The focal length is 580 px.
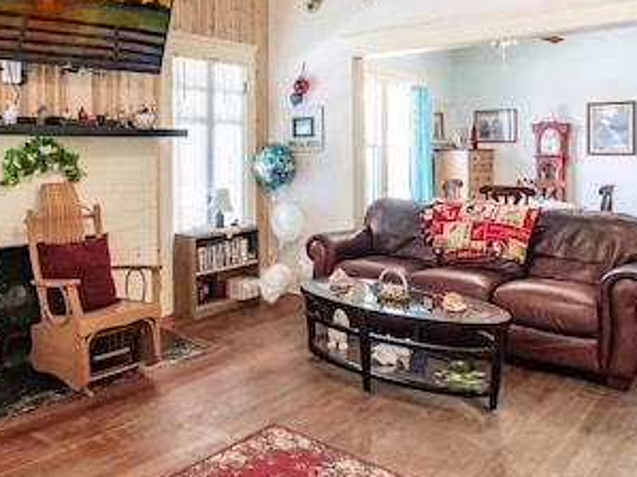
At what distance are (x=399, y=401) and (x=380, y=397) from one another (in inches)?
4.0

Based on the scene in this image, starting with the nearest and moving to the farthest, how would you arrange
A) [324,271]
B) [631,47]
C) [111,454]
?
[111,454]
[324,271]
[631,47]

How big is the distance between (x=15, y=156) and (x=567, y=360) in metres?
3.50

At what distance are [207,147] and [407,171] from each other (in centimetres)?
350

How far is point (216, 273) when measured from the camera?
4.99 m

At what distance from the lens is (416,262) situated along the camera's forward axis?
4.76 meters

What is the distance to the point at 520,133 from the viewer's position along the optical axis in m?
9.15

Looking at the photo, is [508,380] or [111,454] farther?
[508,380]

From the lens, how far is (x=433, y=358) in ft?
13.1

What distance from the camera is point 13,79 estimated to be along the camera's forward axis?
3340mm

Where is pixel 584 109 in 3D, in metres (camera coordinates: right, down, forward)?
(3.54, -1.83, 8.63)

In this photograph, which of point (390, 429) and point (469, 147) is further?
point (469, 147)

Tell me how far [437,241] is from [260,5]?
2760 millimetres

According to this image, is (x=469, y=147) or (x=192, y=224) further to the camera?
(x=469, y=147)

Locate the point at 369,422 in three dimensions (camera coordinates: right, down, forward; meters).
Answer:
(0.22, 0.89, 3.16)

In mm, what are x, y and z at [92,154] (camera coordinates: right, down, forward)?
(-1578, -582, 3820)

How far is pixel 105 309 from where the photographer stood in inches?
132

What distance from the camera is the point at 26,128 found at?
10.8 feet

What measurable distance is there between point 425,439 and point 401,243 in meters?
2.14

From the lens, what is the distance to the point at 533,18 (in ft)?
14.1

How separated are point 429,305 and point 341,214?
6.52 feet

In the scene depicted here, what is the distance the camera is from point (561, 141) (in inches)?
345

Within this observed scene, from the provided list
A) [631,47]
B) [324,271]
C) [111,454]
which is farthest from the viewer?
[631,47]
